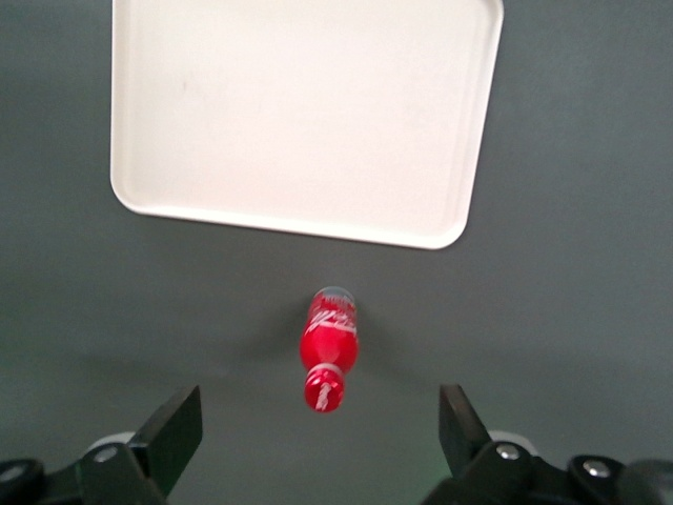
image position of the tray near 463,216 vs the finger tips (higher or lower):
higher
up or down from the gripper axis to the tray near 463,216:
up
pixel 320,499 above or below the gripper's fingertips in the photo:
below
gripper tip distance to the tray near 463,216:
33.0 cm
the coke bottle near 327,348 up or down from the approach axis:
down
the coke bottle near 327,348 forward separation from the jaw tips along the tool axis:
16.5 cm
